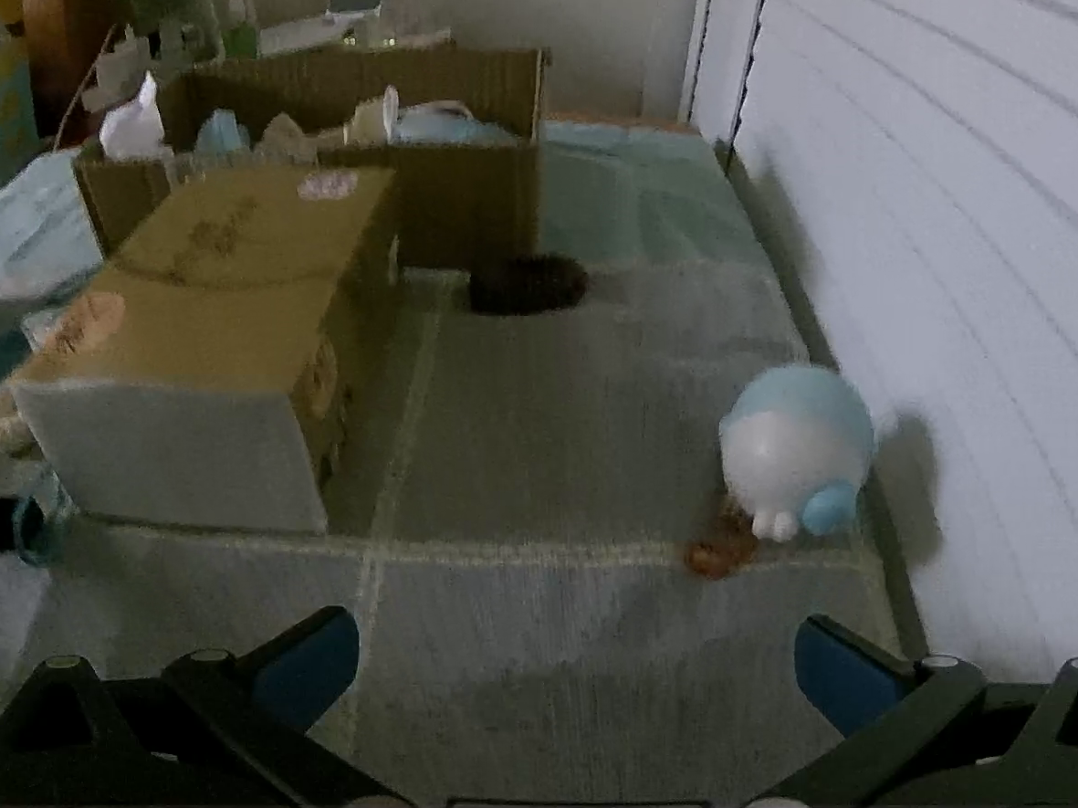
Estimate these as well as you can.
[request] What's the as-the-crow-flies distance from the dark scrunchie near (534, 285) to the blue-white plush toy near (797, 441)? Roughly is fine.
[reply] 12 cm
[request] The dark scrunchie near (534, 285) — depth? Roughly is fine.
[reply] 25 cm
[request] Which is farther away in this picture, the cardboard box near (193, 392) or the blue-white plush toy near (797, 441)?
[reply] the blue-white plush toy
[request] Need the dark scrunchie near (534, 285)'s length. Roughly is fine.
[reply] 5 cm
